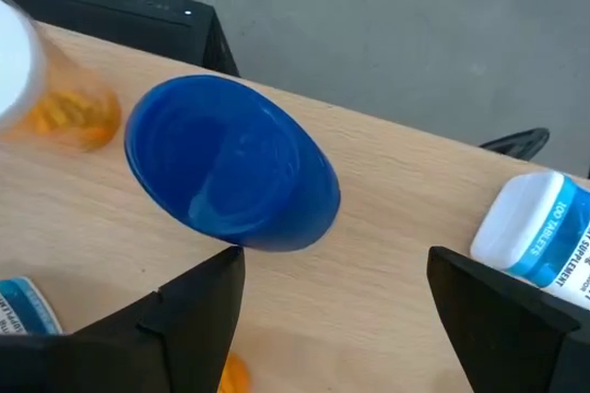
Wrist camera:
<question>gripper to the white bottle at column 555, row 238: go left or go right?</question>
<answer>right</answer>
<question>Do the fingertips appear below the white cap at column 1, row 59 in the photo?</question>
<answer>yes</answer>
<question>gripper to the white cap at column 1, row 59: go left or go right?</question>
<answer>left</answer>
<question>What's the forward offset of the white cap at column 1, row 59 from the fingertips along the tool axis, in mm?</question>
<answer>26</answer>
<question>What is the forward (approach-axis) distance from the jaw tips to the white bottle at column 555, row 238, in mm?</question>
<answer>33</answer>
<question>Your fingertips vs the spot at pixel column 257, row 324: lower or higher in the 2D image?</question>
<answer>higher</answer>
